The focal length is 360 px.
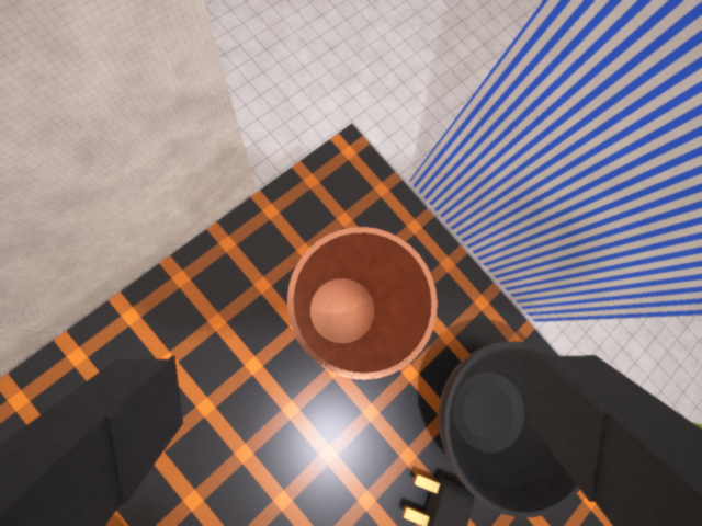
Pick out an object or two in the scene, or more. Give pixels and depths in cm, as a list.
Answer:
- plug (442, 503): 24.4 cm
- bowl (501, 433): 27.2 cm
- cup (362, 302): 27.5 cm

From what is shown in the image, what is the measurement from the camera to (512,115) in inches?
24.10

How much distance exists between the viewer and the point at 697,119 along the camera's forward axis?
0.422 metres

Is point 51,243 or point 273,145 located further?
point 273,145

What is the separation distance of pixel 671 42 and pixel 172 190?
0.750m

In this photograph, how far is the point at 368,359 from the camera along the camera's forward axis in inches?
8.08

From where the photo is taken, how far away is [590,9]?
43.1 cm

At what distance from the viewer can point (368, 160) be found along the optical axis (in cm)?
30.2

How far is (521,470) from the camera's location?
0.256m

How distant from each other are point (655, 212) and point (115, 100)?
751mm

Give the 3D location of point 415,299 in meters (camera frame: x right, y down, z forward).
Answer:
(0.037, 0.021, 0.208)

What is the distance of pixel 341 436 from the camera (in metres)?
0.258

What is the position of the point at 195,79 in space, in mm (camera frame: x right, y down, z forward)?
(-214, -253, 494)

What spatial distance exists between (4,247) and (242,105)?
0.665m

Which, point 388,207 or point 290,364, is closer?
point 290,364

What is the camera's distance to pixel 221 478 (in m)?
0.242

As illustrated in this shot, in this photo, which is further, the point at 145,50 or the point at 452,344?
the point at 145,50

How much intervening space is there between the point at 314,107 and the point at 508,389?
37.08 inches
